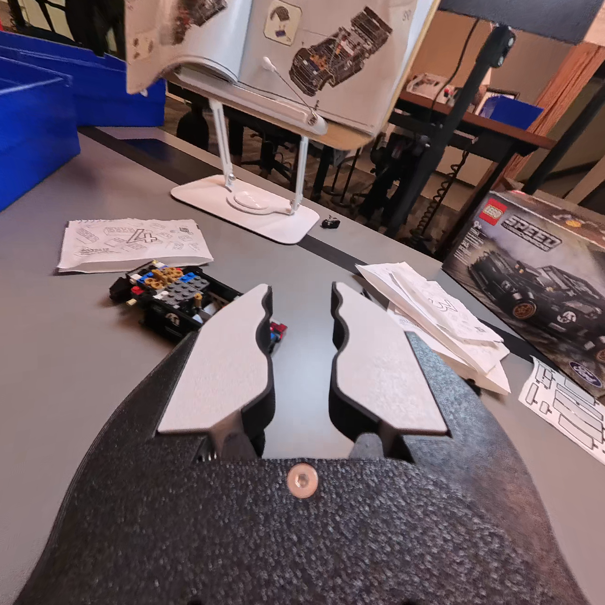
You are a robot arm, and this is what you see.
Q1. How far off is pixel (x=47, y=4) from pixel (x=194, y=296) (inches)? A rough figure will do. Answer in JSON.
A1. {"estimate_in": 170}

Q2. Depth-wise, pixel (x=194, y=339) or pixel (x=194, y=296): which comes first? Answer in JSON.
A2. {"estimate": "pixel (x=194, y=339)"}

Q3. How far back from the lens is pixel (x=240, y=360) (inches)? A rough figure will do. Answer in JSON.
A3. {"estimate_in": 3}

